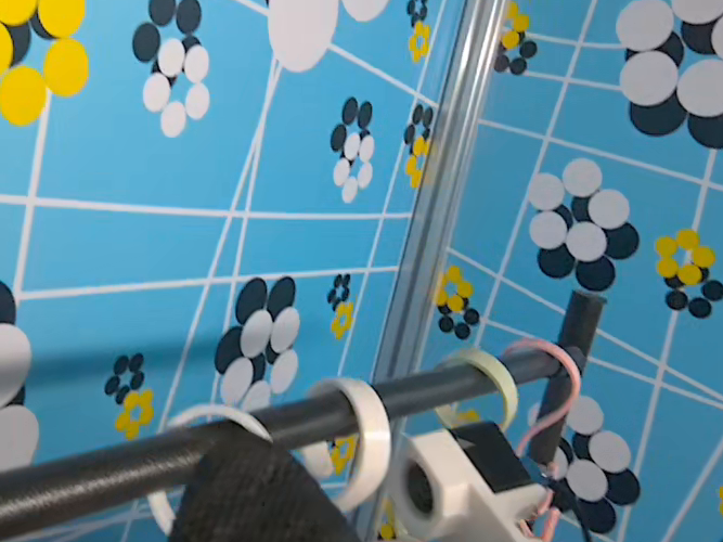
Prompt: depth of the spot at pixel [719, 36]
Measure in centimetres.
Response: 72.7

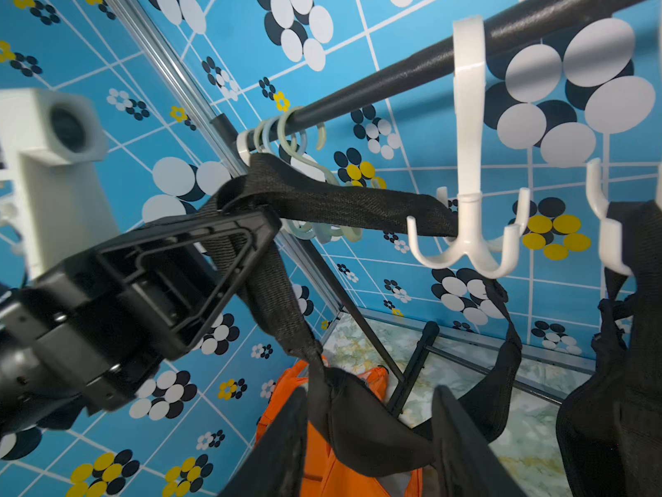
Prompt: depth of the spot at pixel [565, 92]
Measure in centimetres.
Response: 27.7

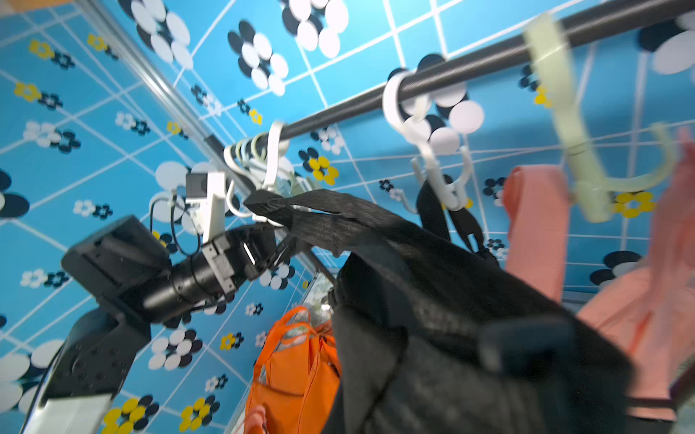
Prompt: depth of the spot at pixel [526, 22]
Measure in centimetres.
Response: 31.1

